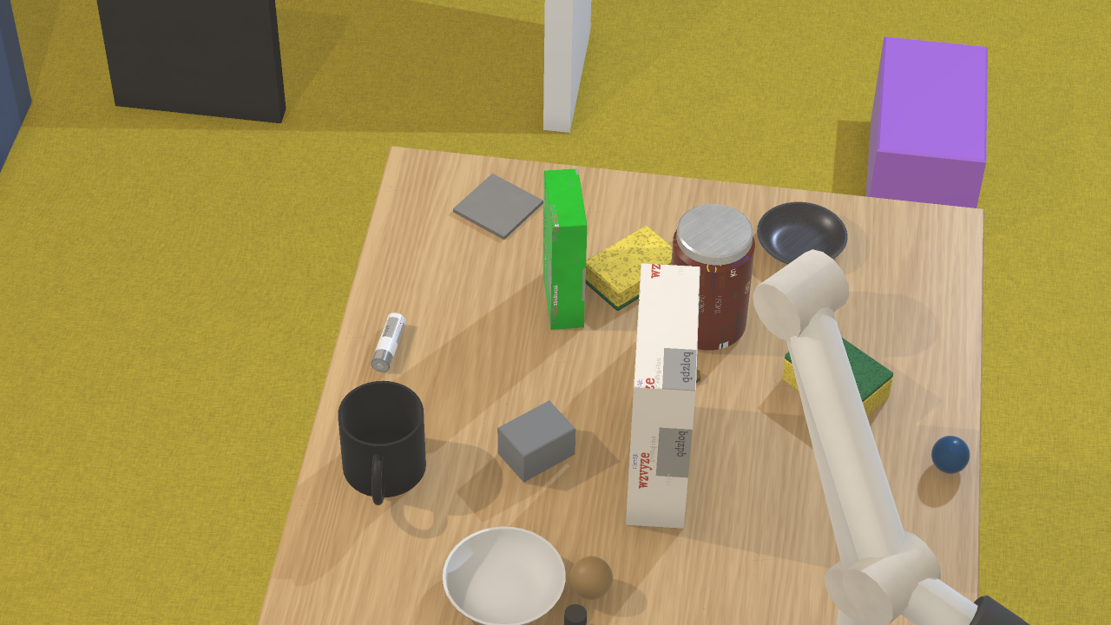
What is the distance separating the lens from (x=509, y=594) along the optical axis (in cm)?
221.9

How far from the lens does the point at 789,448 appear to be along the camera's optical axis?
2356 millimetres

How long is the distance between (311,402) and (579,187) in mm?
1289

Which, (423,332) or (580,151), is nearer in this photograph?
(423,332)

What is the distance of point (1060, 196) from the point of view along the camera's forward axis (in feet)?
12.863

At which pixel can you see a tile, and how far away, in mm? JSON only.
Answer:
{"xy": [497, 206], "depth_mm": 2589}

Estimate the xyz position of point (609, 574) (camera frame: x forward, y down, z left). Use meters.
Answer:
(2.202, 0.258, -0.053)

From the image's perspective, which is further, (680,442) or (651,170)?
(651,170)

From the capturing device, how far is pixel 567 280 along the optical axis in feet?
7.908

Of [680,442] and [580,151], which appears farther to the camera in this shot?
[580,151]

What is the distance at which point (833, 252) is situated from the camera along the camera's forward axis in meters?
2.539

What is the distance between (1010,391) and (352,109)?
1.287 metres

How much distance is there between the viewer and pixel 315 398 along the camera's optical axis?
3582 millimetres

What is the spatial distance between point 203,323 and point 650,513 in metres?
1.588

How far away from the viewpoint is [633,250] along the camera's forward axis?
8.225ft

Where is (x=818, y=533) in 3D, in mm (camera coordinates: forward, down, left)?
(2280, 226, -268)

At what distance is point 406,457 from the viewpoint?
2271mm

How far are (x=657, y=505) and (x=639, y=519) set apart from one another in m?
0.030
